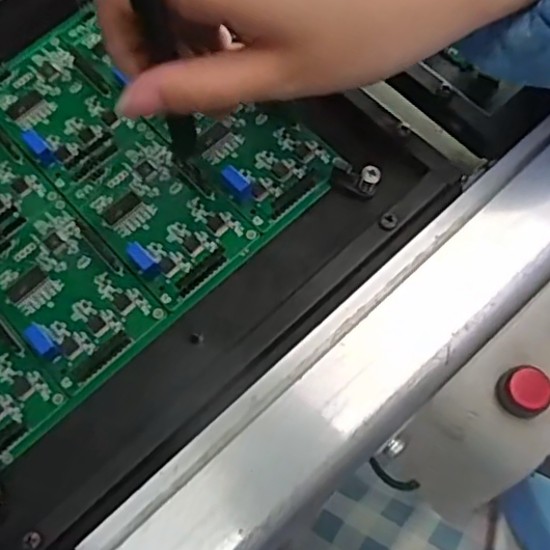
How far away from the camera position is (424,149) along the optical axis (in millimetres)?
282

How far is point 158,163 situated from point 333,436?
0.314 meters

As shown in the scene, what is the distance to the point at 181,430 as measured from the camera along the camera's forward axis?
0.808ft

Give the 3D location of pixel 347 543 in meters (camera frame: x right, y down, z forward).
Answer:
(0.049, 0.186, 0.454)

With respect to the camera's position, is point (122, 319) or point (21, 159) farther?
point (21, 159)

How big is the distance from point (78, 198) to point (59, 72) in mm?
71

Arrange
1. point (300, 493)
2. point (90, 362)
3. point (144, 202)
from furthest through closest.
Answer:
point (144, 202) → point (90, 362) → point (300, 493)

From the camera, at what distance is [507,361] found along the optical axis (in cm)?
24.3

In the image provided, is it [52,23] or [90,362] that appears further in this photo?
[52,23]

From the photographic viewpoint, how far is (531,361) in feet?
0.799

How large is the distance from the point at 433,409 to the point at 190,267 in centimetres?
11.2

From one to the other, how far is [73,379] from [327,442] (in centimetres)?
31.1

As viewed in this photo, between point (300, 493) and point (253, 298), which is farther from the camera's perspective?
point (253, 298)

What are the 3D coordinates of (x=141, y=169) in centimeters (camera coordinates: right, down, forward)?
(-6.0, -4.7, 28.8)

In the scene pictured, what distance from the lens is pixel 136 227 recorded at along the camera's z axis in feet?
0.914

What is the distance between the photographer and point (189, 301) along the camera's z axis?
10.47 inches

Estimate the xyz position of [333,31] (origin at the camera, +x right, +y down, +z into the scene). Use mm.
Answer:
(18, -77, 205)

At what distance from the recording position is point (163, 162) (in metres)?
0.289

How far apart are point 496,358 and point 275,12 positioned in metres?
0.145

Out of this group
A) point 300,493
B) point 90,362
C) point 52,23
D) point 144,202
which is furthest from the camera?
point 52,23

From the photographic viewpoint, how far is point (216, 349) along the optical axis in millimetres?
259

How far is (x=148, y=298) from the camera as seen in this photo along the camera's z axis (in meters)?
0.267

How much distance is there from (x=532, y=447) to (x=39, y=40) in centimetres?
28.6
